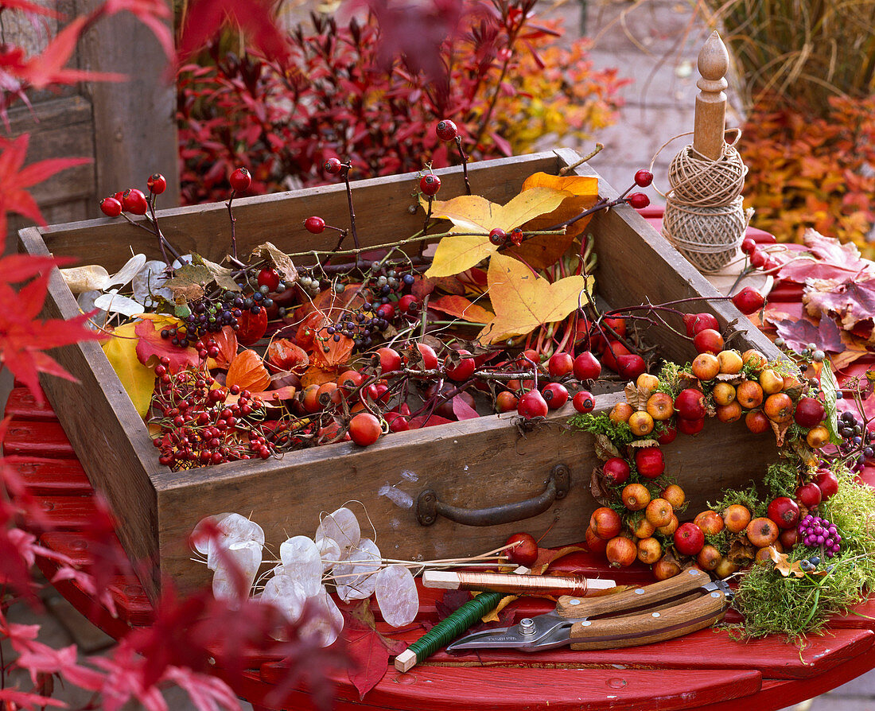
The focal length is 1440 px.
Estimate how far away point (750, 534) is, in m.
0.93
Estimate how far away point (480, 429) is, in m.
0.92
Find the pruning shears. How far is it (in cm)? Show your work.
Pixel: (614, 618)
Edge pixels: (446, 650), (729, 595)
Size in the image = √((729 - 446)² + (650 - 595)²) = 288 px
Physical size ≈ 18.1 cm
Depth = focal length × physical size / size in the image = 1440 × 18.1 / 288 = 90.5 cm
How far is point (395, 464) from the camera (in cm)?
91.6
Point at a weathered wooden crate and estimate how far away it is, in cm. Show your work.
Pixel: (392, 459)
Edge pixels: (51, 402), (775, 354)
Size in the image = √((775 - 51)² + (402 - 354)²) = 726 px
Physical size ≈ 48.2 cm
Depth = focal length × physical size / size in the image = 1440 × 48.2 / 726 = 95.6 cm
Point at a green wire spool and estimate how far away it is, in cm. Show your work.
Pixel: (447, 630)
Edge pixels: (395, 667), (502, 593)
Size in the image = √((502 - 395)² + (667 - 593)²) = 130 px
Physical size ≈ 8.1 cm
Depth = focal length × physical size / size in the image = 1440 × 8.1 / 130 = 89.7 cm
